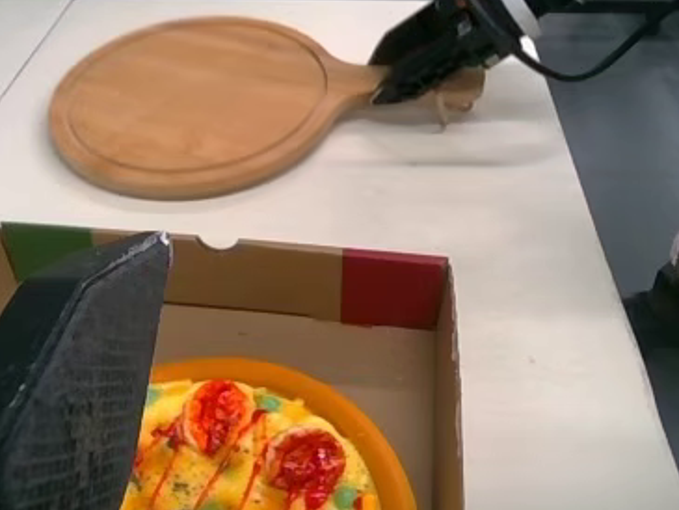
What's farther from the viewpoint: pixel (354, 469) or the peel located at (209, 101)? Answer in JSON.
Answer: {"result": "peel located at (209, 101)"}
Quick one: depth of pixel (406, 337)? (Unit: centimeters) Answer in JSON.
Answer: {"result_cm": 35.2}
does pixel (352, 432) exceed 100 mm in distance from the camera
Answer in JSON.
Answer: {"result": true}
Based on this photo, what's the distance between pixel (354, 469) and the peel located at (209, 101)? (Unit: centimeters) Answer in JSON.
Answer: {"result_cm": 28.5}
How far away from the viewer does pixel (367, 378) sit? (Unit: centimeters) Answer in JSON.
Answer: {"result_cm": 33.8}
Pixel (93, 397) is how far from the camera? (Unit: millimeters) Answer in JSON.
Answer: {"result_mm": 76}
